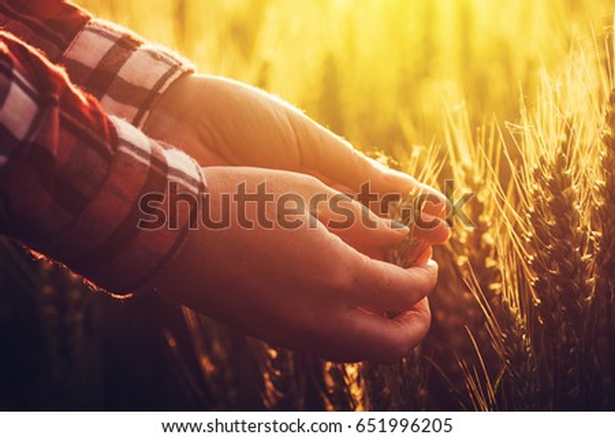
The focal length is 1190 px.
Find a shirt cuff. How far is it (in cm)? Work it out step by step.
Location: (135, 214)
Edge pixels: (100, 286), (170, 148)
Size in the image = √((170 − 100)² + (286 − 148)²) = 155 px
Physical size ≈ 9.5 cm
Depth = focal length × physical size / size in the image = 1190 × 9.5 / 155 = 72.9 cm
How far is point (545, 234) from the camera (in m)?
0.840
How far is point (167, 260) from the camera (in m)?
0.736
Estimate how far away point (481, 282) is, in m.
0.918
